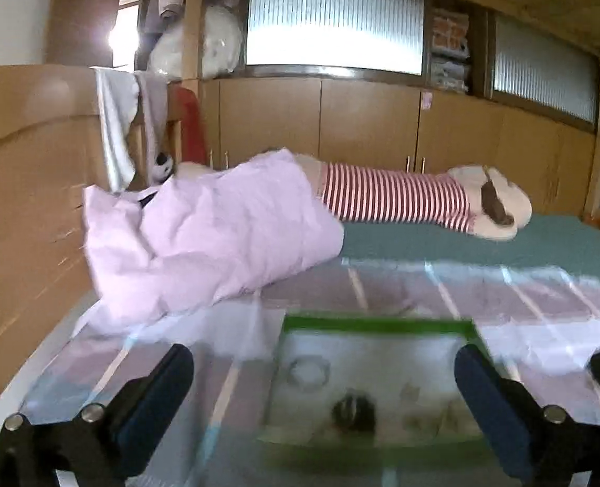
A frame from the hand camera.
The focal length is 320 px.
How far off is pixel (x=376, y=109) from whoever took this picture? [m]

approximately 1.114 m

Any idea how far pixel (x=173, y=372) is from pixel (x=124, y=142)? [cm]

approximately 67.9 cm

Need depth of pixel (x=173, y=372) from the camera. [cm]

approximately 9.4 cm

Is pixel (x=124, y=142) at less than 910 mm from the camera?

yes

